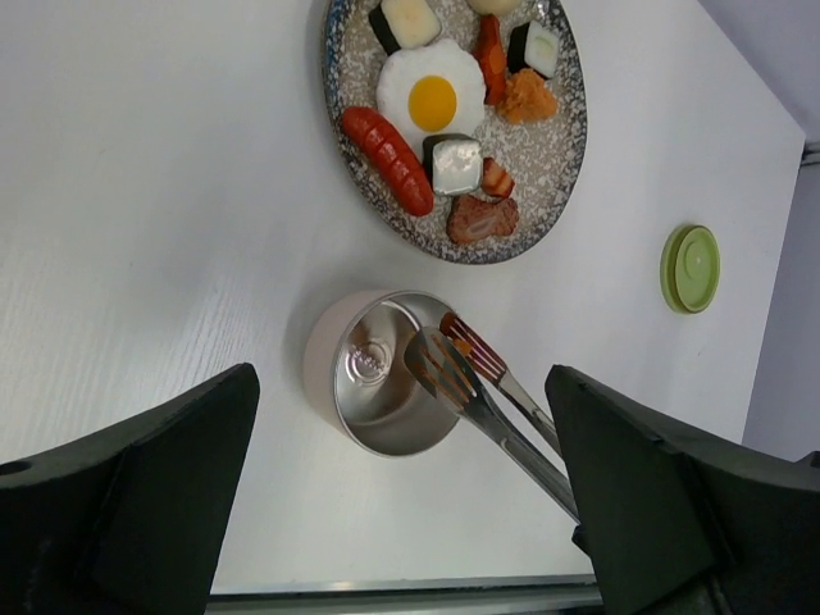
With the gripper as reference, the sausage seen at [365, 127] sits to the left.
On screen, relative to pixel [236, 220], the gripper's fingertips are lower.
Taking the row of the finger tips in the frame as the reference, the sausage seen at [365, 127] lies above it.
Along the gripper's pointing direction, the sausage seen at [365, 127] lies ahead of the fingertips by 238 millimetres.
